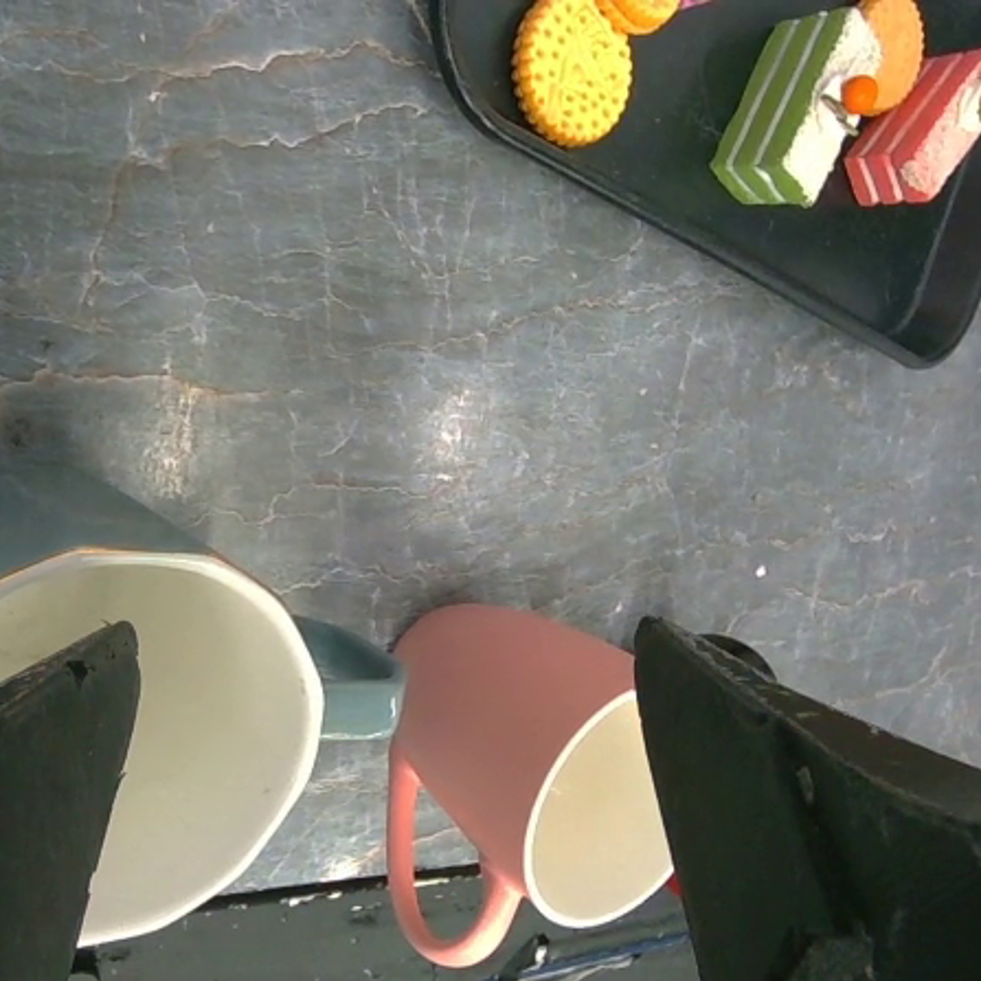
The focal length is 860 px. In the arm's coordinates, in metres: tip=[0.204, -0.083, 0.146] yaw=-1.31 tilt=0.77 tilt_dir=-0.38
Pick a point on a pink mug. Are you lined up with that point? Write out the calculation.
Pink mug: at (521, 718)
Where the gripper would land if lowered vertically: (158, 488)
Gap right in the image ≈ 0.082 m
Gap up in the image ≈ -0.064 m
Image right, in the arm's axes = (cos(yaw), sin(yaw)) = (cos(-1.31), sin(-1.31)) = (0.258, -0.966)
Image up, in the arm's axes = (-sin(yaw), cos(yaw)) = (0.966, 0.258)
Move = gap right * image right + gap up * image up = 0.082 * (0.258, -0.966) + (-0.064) * (0.966, 0.258) = (-0.041, -0.096) m
Target = tip + move = (0.204, -0.083) + (-0.041, -0.096) = (0.163, -0.179) m
Distance to move = sqrt((-0.041)^2 + (-0.096)^2) = 0.104 m
Lined up (within 0.02 m)? 0.104 >= 0.02, so no
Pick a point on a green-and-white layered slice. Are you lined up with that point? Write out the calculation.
Green-and-white layered slice: at (784, 141)
Where the gripper would land if lowered vertically: (158, 488)
Gap right in the image ≈ 0.234 m
Gap up in the image ≈ 0.113 m
Image right, in the arm's axes = (cos(yaw), sin(yaw)) = (cos(-1.31), sin(-1.31)) = (0.258, -0.966)
Image up, in the arm's axes = (-sin(yaw), cos(yaw)) = (0.966, 0.258)
Move = gap right * image right + gap up * image up = 0.234 * (0.258, -0.966) + 0.113 * (0.966, 0.258) = (0.170, -0.197) m
Target = tip + move = (0.204, -0.083) + (0.170, -0.197) = (0.374, -0.280) m
Distance to move = sqrt(0.170^2 + (-0.197)^2) = 0.260 m
Lined up (within 0.02 m)? 0.260 >= 0.02, so no
